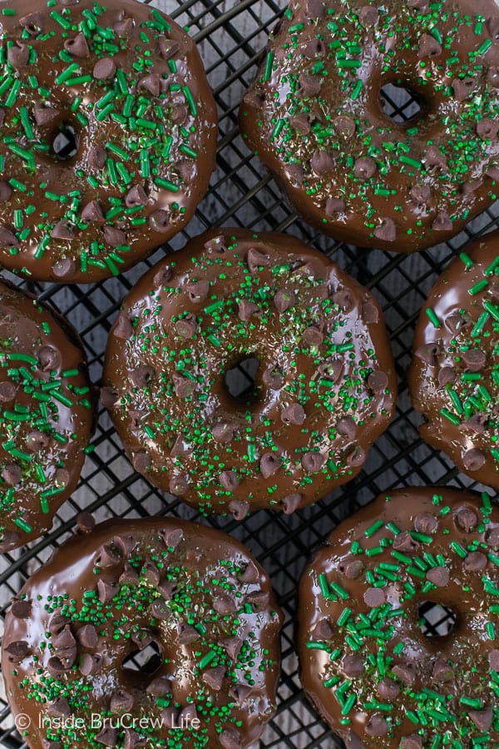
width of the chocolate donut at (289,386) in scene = 3 inches.
